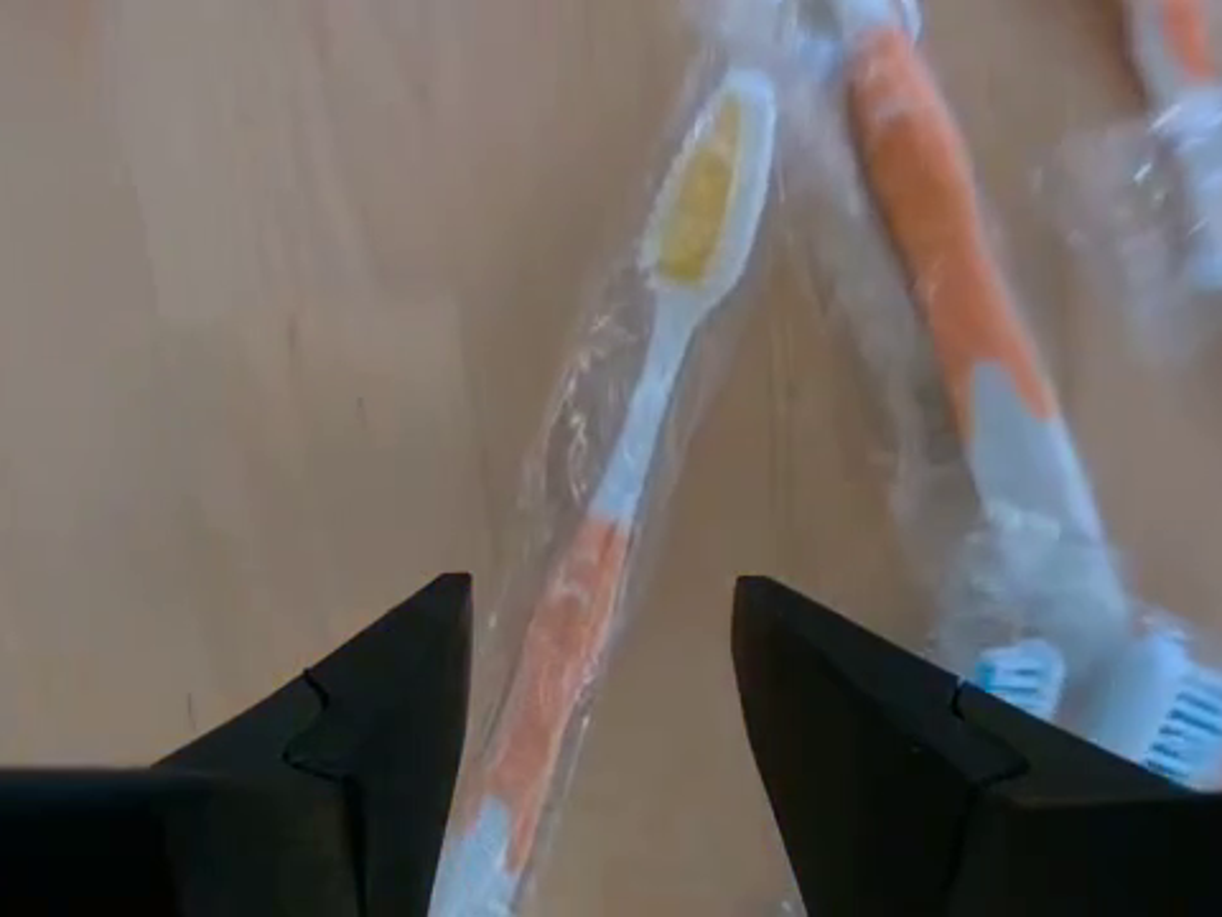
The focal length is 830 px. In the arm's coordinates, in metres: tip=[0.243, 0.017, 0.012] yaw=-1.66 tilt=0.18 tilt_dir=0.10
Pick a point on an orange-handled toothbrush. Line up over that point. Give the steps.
Orange-handled toothbrush: pixel (591, 533)
Going straight down, the gripper lands at: (593, 562)
Gap right in the image: about 0.000 m
Gap up in the image: about 0.005 m
Image right, in the arm's axes = (cos(yaw), sin(yaw)) = (cos(-1.66), sin(-1.66)) = (-0.089, -0.996)
Image up, in the arm's axes = (-sin(yaw), cos(yaw)) = (0.996, -0.089)
Move = gap right * image right + gap up * image up = 0.000 * (-0.089, -0.996) + 0.005 * (0.996, -0.089) = (0.005, 0.000) m
Target = tip + move = (0.243, 0.017) + (0.005, 0.000) = (0.248, 0.017) m
Distance to move = sqrt(0.005^2 + 0.000^2) = 0.005 m
Lined up to begin with (within 0.02 m)? 0.005 < 0.02, so yes
